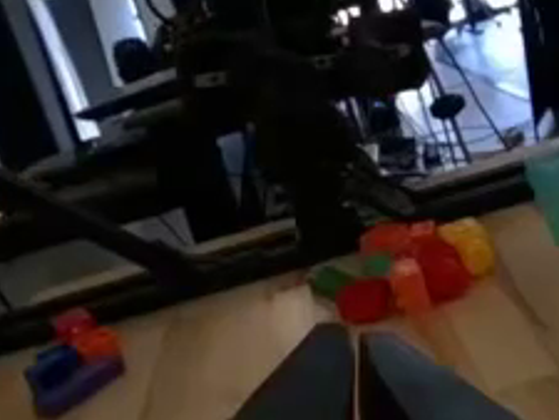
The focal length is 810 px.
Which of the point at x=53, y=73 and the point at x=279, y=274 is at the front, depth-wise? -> the point at x=279, y=274
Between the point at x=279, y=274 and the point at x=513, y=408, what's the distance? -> about 34.9 centimeters
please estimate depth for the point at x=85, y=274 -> about 94.9 centimeters
